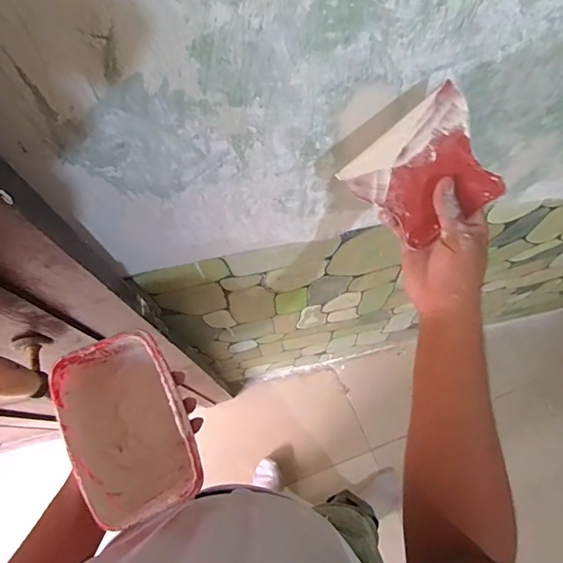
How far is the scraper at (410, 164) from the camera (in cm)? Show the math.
Edges: (350, 190), (462, 94)
Real size ≈ 13.4 cm
Apparent size = √((462 − 350)² + (190 − 94)²) = 148 px
Focal length ≈ 430 px
Depth = focal length × real size ÷ apparent size = 430 × 13.4 ÷ 148 = 38.9 cm
